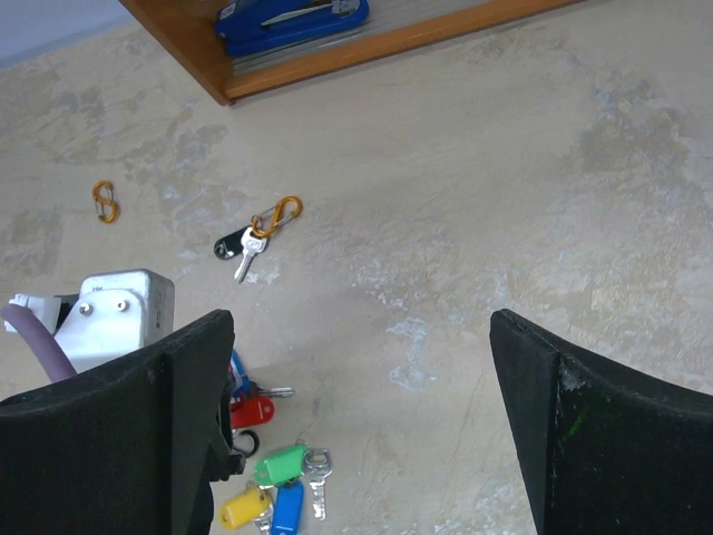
<question>If the green key near column 281, row 467 and the orange carabiner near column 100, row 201 swapped places, on which side of the orange carabiner would the green key near column 281, row 467 then be in the image, left or right?</question>
<answer>left</answer>
<question>Seen from the wrist camera, if a straight sideways move brings the gripper against the orange carabiner, which side of the orange carabiner, right or left, gets touched?</question>
<answer>right</answer>
